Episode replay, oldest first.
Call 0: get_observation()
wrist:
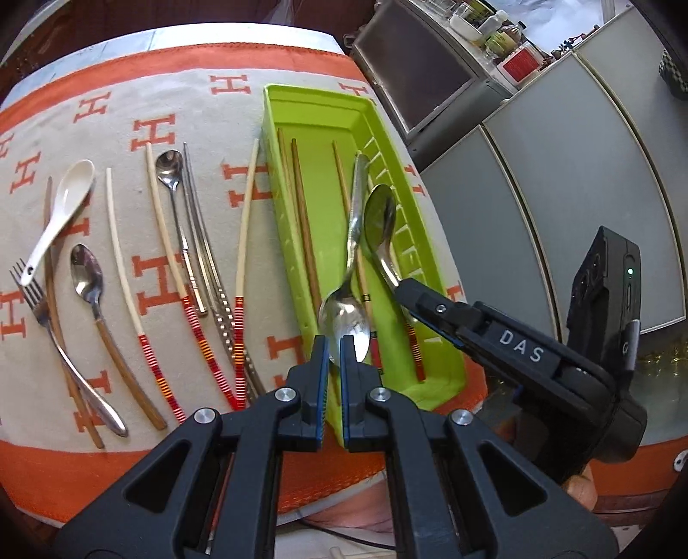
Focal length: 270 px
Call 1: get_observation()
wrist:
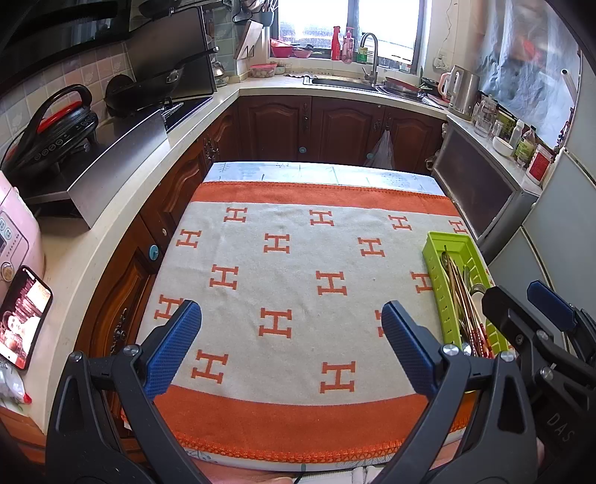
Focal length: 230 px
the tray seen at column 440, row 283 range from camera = 12.7 in.
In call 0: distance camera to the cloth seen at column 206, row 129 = 8.2 in.
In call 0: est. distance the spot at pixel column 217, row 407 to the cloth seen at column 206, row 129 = 9.6 in.
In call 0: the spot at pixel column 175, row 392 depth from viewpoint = 5.7 in.
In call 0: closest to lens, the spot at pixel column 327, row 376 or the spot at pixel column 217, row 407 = The spot at pixel column 327, row 376.
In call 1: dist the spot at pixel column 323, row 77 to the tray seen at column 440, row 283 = 54.8 in.
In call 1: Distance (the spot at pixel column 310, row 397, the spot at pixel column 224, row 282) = 8.7 in.
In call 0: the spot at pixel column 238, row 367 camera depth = 6.3 in.
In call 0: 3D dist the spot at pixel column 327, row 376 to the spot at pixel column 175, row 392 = 5.2 in.
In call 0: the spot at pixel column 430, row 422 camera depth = 2.5 in.
